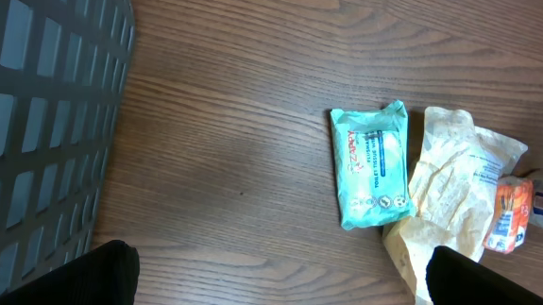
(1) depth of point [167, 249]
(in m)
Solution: approx. 0.324 m
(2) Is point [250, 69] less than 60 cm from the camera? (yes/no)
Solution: yes
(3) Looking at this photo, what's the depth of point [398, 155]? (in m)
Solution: approx. 0.300 m
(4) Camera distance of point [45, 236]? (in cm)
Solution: approx. 19.9 cm
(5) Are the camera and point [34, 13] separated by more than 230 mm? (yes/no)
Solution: no
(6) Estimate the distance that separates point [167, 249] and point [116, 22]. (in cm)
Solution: approx. 22.0 cm
